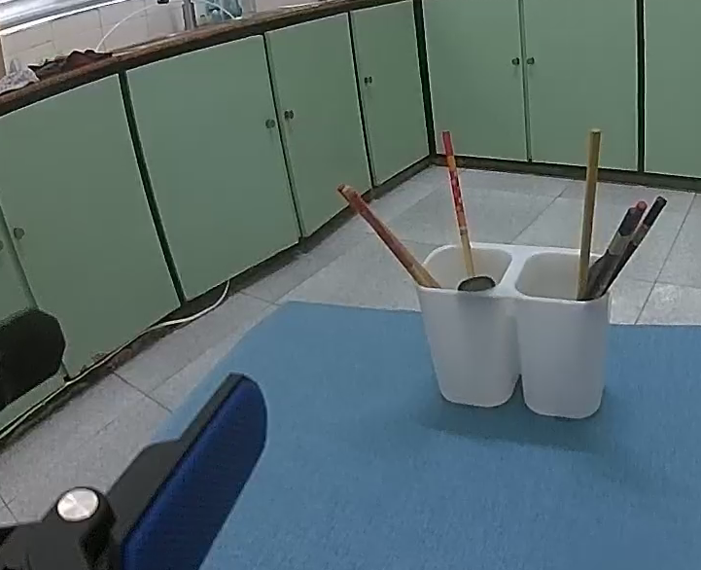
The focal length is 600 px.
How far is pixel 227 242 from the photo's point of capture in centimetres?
171.8

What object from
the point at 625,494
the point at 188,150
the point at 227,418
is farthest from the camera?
the point at 188,150

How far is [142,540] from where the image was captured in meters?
0.081

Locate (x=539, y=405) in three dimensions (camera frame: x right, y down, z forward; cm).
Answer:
(14.4, 9.7, 44.6)

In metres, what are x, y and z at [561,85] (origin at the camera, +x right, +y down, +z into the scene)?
(0.735, -0.713, 1.942)

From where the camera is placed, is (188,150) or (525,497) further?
(188,150)

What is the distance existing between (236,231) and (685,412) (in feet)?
4.817

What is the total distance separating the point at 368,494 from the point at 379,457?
3.8 centimetres

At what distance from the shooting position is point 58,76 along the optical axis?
123.4cm

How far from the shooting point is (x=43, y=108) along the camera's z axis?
121.6 cm

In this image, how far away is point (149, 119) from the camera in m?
1.440

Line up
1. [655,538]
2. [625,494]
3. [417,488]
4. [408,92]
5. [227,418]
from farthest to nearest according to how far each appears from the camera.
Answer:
[408,92]
[417,488]
[625,494]
[655,538]
[227,418]

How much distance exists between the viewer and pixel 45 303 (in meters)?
1.333

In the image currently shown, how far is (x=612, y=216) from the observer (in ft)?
5.758

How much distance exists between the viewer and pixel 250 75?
5.333 ft

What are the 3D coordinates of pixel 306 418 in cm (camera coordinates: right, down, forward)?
(-4.1, 11.4, 50.7)

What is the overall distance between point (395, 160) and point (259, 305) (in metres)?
0.881

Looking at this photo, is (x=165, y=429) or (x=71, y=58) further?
(x=71, y=58)

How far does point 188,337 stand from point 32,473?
1.958 ft

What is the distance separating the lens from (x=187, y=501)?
3.70 inches

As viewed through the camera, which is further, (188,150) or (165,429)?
(188,150)

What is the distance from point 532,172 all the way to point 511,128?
0.192 m

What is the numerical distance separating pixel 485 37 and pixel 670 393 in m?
1.916
